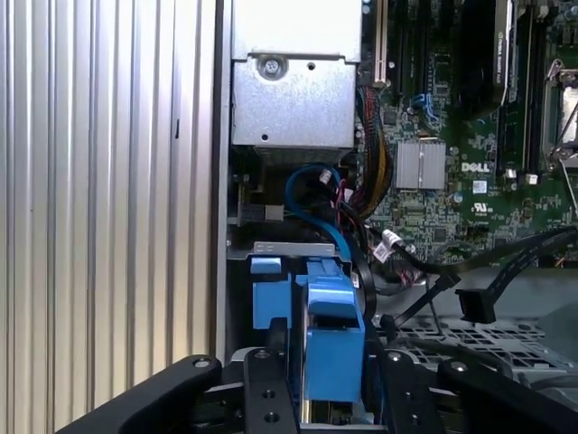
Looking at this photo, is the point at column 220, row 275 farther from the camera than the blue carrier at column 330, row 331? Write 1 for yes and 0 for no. 1
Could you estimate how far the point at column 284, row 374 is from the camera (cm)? Roughly 10 centimetres.
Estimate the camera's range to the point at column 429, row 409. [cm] That's 9 centimetres.
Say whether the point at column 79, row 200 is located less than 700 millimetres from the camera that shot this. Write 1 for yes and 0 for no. 1
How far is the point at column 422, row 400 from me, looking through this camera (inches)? Looks like 3 inches.
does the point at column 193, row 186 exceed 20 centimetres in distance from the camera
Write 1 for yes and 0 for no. 1
